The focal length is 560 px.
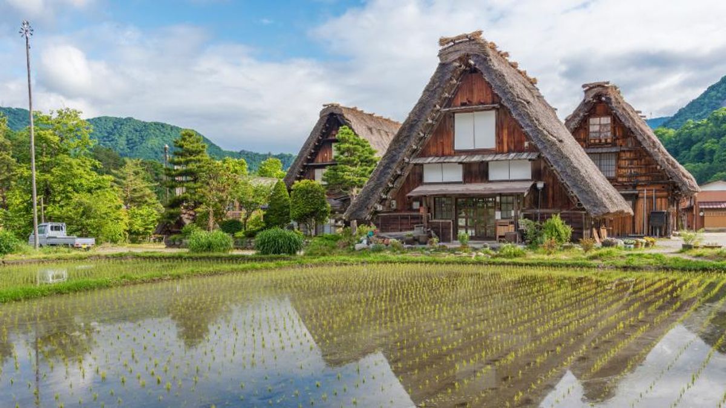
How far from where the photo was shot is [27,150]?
29391 mm

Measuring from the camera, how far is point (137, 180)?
39.8 metres

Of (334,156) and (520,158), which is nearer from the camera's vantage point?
(520,158)

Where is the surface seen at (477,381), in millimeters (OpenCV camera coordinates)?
(1145, 1770, 5641)

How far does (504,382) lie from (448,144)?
1740 centimetres

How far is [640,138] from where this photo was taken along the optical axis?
84.0 feet

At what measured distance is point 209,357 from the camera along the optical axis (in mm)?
6766

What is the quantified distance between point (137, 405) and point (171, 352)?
189 cm

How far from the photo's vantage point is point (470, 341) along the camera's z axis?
7.20 meters

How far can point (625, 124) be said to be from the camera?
85.5ft

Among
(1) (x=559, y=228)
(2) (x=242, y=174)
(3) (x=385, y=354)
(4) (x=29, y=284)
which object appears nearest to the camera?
(3) (x=385, y=354)

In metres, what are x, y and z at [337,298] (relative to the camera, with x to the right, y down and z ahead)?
(-0.50, 1.83, 10.93)

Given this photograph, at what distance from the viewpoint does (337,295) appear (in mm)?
11227

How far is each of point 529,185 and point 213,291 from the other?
12564mm

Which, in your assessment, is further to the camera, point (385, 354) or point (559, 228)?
point (559, 228)

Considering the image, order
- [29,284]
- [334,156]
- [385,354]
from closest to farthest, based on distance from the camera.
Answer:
1. [385,354]
2. [29,284]
3. [334,156]

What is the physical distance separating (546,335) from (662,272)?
788 centimetres

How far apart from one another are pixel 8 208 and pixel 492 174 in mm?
24985

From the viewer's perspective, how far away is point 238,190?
94.6 ft

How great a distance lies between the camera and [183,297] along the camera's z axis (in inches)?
457

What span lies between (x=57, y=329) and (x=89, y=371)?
2.84 m

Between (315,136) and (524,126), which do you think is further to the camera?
(315,136)

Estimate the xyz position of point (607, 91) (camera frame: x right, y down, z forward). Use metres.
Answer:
(11.50, -5.29, 26.53)
